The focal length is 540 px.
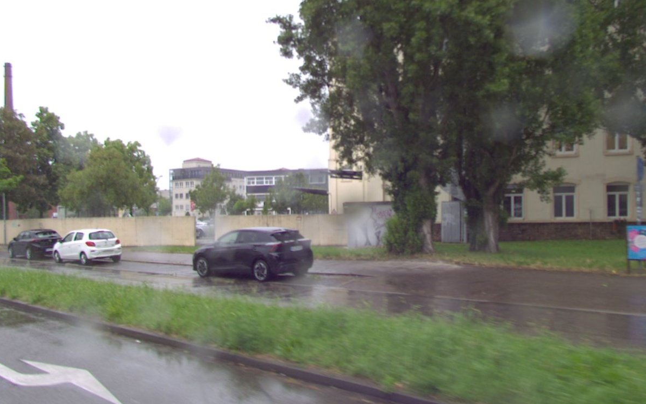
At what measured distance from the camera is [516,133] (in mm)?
18469

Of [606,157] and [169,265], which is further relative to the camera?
[606,157]

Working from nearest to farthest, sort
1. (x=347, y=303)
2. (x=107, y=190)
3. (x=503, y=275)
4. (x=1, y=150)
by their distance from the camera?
(x=503, y=275) → (x=347, y=303) → (x=107, y=190) → (x=1, y=150)

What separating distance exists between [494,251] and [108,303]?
14866mm

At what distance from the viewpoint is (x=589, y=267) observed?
15.5 meters

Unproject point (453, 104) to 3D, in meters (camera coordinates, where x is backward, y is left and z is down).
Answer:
(-17.50, -4.16, -3.01)

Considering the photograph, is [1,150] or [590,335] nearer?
[590,335]

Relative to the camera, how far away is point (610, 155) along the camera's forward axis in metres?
31.9

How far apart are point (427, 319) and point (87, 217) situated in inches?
1132

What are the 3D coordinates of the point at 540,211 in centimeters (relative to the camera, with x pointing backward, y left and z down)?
(-3245, -1290, 59)

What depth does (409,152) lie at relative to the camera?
18748 millimetres

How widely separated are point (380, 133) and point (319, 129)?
3.01 m

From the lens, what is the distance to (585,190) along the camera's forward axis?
1261 inches

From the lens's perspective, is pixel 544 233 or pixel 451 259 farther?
pixel 544 233

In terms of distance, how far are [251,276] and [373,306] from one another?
39.6ft

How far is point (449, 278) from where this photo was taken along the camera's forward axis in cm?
1471

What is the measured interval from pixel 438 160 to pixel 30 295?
11.8m

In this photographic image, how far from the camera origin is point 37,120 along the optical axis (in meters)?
57.3

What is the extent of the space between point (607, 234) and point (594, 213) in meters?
1.36

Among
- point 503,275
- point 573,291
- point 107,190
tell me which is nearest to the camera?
point 573,291

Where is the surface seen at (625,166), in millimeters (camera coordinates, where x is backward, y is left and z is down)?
(-31708, -17391, -1984)

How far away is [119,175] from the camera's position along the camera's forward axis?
125ft

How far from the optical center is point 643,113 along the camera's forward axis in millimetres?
22531
